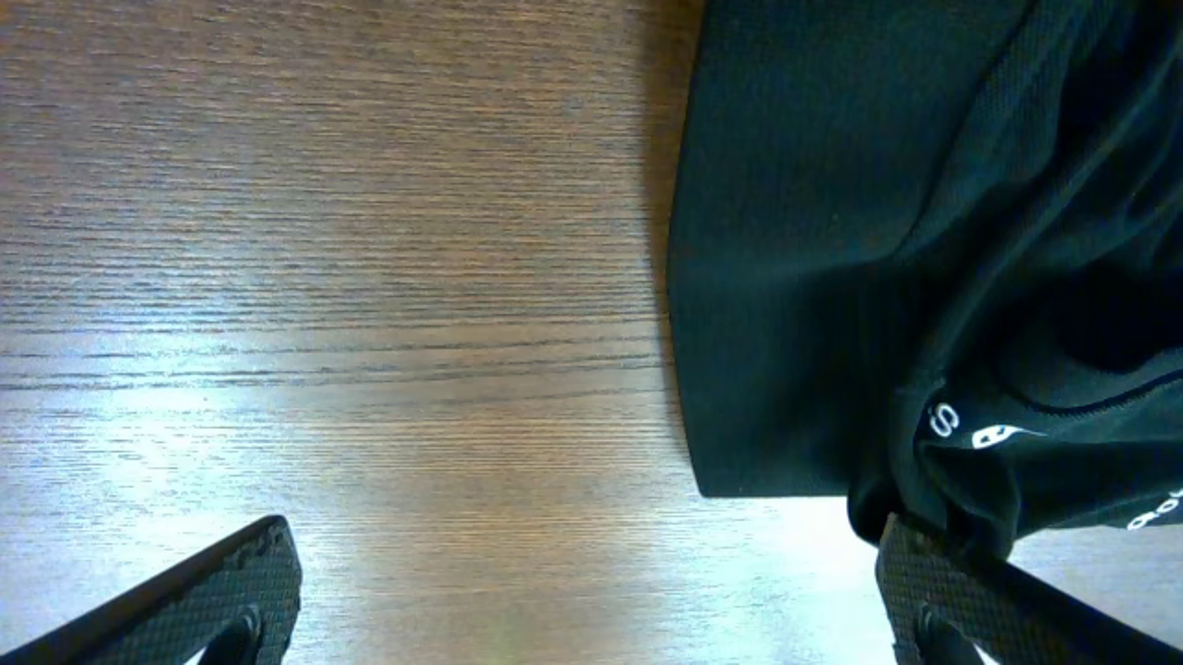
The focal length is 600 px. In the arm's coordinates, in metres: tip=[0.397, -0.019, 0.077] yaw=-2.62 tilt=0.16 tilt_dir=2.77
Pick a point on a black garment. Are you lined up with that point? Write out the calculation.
Black garment: at (926, 229)
Spot straight below the gripper: (560, 286)
Offset right in the image: about 0.085 m
Offset up in the image: about 0.025 m
Image right, in the arm's axes = (cos(yaw), sin(yaw)) = (cos(-2.62), sin(-2.62)) = (-0.867, -0.498)
Image up, in the arm's axes = (-sin(yaw), cos(yaw)) = (0.498, -0.867)
Move = offset right * image right + offset up * image up = 0.085 * (-0.867, -0.498) + 0.025 * (0.498, -0.867) = (-0.061, -0.064) m
Goal = tip + move = (0.397, -0.019) + (-0.061, -0.064) = (0.336, -0.083) m
Length of the move = sqrt((-0.061)^2 + (-0.064)^2) = 0.088 m
Lined up (within 0.02 m)? 0.088 >= 0.02, so no
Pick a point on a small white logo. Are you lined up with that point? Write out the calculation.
Small white logo: at (991, 435)
Spot straight below the gripper: (560, 286)
Offset right in the image: about 0.113 m
Offset up in the image: about -0.029 m
Image right, in the arm's axes = (cos(yaw), sin(yaw)) = (cos(-2.62), sin(-2.62)) = (-0.867, -0.498)
Image up, in the arm's axes = (-sin(yaw), cos(yaw)) = (0.498, -0.867)
Move = offset right * image right + offset up * image up = 0.113 * (-0.867, -0.498) + (-0.029) * (0.498, -0.867) = (-0.112, -0.031) m
Goal = tip + move = (0.397, -0.019) + (-0.112, -0.031) = (0.285, -0.050) m
Length of the move = sqrt((-0.112)^2 + (-0.031)^2) = 0.116 m
Lined up (within 0.02 m)? 0.116 >= 0.02, so no
